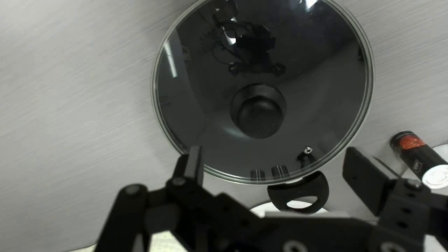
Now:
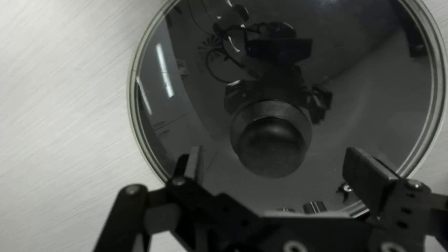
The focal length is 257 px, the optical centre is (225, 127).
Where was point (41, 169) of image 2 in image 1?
[42, 134]
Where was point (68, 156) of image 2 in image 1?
[71, 122]
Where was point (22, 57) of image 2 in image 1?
[38, 30]
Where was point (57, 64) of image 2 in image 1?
[71, 39]
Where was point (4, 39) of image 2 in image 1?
[21, 11]
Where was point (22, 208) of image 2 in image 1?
[18, 169]
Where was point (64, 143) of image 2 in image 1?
[69, 110]
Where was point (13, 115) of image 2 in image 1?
[21, 82]
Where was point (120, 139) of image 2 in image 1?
[122, 109]
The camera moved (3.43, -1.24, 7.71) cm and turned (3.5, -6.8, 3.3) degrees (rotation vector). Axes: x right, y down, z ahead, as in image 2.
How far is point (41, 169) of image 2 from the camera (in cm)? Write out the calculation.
Match in image 1: (42, 134)
Lens distortion: small
Corrected for the turn = (42, 134) rotated by (-3.5, 6.8, -3.3) degrees = (85, 158)
Disparity in x = 85 − 41 = 44 px
Pixels from centre = 85 − 225 = -140 px
Depth = (focal length × move right − pixels from centre × move ahead) ÷ disparity = (257 × 3.43 − (-140) × 7.71) ÷ 44 = (881.51 − (-1079.4)) ÷ 44 = 1960.91 ÷ 44 = 44.6 cm
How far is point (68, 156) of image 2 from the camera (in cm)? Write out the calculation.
Match in image 1: (71, 122)
Lens distortion: small
Corrected for the turn = (71, 122) rotated by (-3.5, 6.8, -3.3) degrees = (110, 145)
Disparity in x = 110 − 68 = 42 px
Pixels from centre = 110 − 225 = -115 px
Depth = (focal length × move right − pixels from centre × move ahead) ÷ disparity = (257 × 3.43 − (-115) × 7.71) ÷ 42 = (881.51 − (-886.65)) ÷ 42 = 1768.16 ÷ 42 = 42.1 cm
